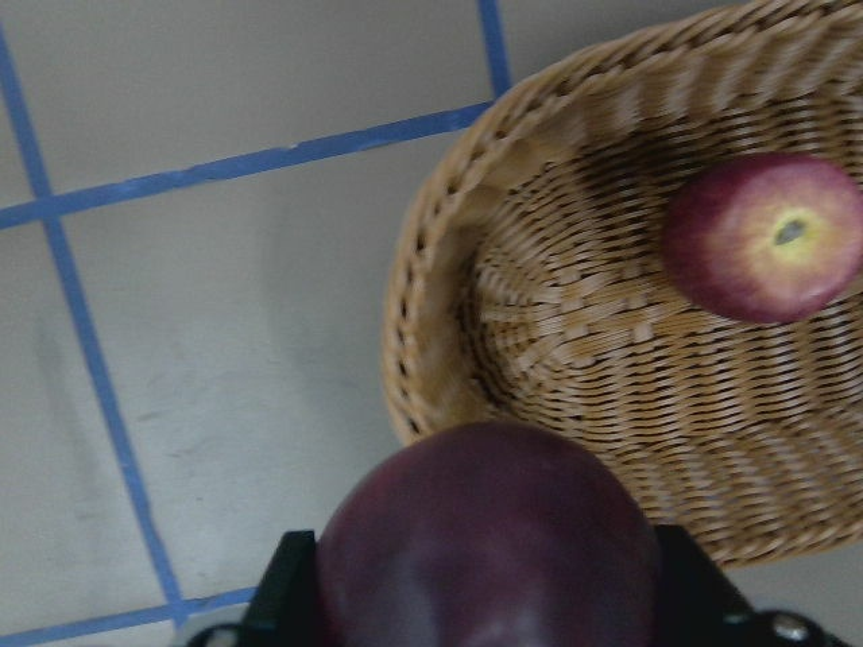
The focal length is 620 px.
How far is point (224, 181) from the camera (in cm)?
31.2
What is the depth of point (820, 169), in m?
0.249
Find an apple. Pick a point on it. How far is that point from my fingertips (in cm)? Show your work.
Where the fingertips would meet: pixel (481, 553), depth ~ 16.0 cm
Apple: pixel (762, 235), depth ~ 24.9 cm
Ahead = object depth - fingertip depth = 24.9 - 16.0 = 8.9 cm
Right of the fingertips ~ 11.8 cm
Down from the fingertips ~ -9.4 cm
Straight-line distance = sqrt(ahead**2 + right**2 + down**2) = sqrt(8.9**2 + 11.8**2 + (-9.4)**2) = 17.5 cm
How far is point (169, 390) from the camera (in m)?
0.335
